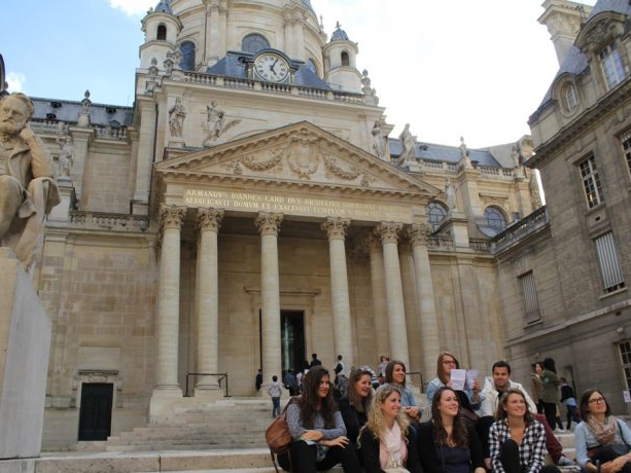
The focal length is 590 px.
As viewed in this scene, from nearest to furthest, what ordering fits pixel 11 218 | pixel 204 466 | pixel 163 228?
pixel 11 218 → pixel 204 466 → pixel 163 228

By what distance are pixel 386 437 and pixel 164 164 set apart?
17.9m

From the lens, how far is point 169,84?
90.8 ft

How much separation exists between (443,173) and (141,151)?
64.3 feet

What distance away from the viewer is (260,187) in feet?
76.5

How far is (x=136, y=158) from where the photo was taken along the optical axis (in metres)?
30.3

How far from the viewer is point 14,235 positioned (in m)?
5.51

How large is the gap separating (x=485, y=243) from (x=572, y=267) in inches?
283

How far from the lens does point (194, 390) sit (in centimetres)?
2070

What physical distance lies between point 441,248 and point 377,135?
6.19m

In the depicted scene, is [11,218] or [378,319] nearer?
[11,218]

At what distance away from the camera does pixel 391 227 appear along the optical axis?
80.1 ft

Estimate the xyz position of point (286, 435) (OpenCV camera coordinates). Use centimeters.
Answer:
(-30, 206, 614)

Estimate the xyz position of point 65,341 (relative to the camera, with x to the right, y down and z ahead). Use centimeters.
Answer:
(-967, 408, 2286)

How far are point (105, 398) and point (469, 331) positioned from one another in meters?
16.0

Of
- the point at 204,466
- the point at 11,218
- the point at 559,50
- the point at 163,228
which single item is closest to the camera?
the point at 11,218

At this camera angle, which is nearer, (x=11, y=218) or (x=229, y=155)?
(x=11, y=218)

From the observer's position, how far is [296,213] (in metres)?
23.5

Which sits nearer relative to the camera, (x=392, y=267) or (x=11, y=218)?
(x=11, y=218)

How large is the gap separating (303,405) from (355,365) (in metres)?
19.5

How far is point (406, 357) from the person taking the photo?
2245cm

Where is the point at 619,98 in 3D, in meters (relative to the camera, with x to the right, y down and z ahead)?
(10.36, -4.73, 20.40)

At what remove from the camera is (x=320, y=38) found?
146 ft
